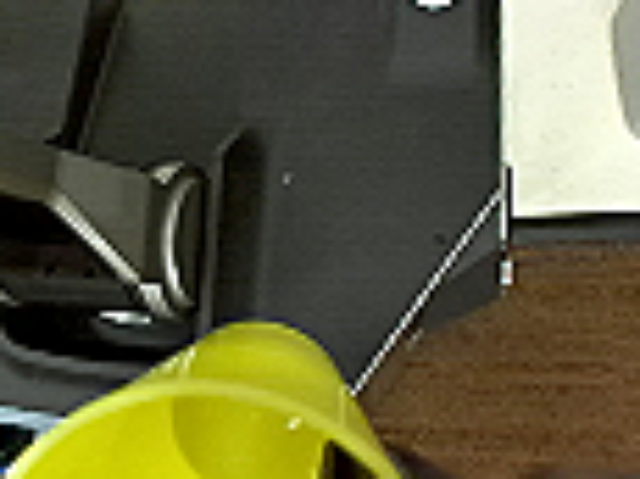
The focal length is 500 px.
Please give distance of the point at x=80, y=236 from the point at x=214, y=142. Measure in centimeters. 20.9
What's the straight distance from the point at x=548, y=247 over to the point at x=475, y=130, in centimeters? 32.6
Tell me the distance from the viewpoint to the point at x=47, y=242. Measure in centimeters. 30.8
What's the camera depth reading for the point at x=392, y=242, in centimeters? 40.7
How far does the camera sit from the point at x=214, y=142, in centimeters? 48.7
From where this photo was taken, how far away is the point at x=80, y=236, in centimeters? 30.7
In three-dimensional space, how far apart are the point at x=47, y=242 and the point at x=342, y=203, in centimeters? 22.3
